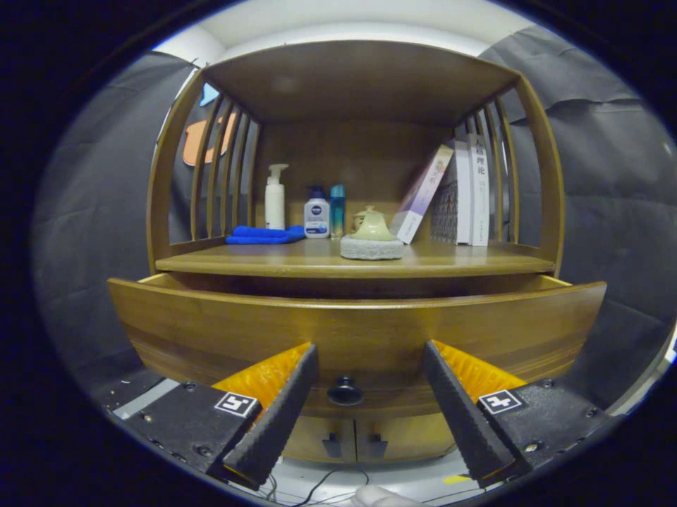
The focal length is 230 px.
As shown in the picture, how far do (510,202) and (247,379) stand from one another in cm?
42.3

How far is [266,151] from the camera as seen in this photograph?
0.535 metres

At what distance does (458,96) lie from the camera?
311 mm

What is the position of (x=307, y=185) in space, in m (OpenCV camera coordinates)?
(-0.083, -0.195, 0.547)

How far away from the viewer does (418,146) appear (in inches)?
19.98

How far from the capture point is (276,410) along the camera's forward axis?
0.068 meters

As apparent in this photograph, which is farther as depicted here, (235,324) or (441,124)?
(441,124)

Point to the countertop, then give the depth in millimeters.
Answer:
(305, 264), 234 millimeters

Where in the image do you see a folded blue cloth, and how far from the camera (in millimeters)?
(264, 234), 424 millimeters

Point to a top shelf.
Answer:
[361,77]

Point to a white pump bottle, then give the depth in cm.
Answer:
[274,199], 47.9 cm

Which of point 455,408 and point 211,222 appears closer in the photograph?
point 455,408

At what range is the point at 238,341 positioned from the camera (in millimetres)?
149

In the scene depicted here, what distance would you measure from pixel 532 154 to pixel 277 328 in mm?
1050

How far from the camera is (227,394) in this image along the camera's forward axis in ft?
0.222

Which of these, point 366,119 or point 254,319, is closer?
point 254,319

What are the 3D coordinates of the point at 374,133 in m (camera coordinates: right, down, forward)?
(0.084, -0.362, 0.510)

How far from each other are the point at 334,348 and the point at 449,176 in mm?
433

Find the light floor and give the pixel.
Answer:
[333, 486]

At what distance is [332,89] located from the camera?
0.352m

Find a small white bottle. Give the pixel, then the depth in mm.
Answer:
(316, 213), 517 mm

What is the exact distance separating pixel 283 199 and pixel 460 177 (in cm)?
37.9

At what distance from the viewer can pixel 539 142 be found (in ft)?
0.604
